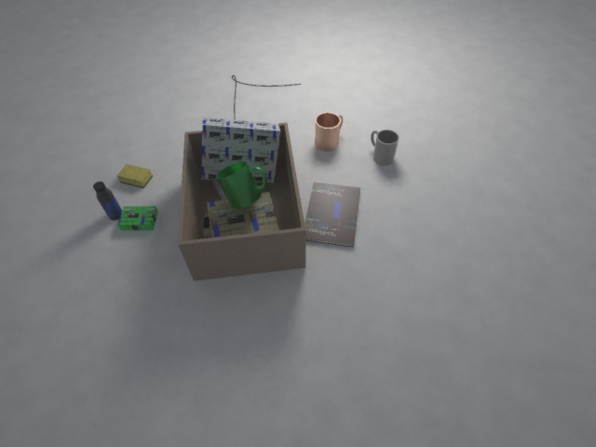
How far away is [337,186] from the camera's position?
1.27 m

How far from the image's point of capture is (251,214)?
114.5 cm

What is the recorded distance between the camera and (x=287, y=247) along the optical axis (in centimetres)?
102.1

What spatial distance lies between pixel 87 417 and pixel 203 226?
1.782 ft

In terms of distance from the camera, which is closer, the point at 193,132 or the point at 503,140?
the point at 193,132

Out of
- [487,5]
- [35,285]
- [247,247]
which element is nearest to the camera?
[247,247]

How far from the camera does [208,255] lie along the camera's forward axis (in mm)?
1006

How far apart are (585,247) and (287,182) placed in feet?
2.84

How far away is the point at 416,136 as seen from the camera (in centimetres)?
142.2

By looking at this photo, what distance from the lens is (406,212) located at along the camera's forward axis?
1219mm

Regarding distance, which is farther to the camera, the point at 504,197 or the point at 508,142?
the point at 508,142

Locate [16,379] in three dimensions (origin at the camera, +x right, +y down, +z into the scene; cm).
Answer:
(-64.5, 35.7, 94.3)

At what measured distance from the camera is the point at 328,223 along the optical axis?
3.881 feet

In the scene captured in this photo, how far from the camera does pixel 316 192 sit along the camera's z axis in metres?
1.26

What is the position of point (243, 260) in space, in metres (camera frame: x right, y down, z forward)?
(-0.138, 0.093, 1.042)

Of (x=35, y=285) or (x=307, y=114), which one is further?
(x=307, y=114)

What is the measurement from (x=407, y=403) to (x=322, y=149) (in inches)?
32.15

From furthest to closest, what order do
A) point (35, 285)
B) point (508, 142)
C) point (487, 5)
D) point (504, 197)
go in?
point (487, 5)
point (508, 142)
point (504, 197)
point (35, 285)

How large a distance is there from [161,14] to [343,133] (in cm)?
120.0

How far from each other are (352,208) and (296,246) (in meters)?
0.27

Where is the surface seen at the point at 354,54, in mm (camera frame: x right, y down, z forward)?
(238, -715, 1742)

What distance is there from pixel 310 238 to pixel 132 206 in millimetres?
536

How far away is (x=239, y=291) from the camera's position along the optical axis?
106.9cm
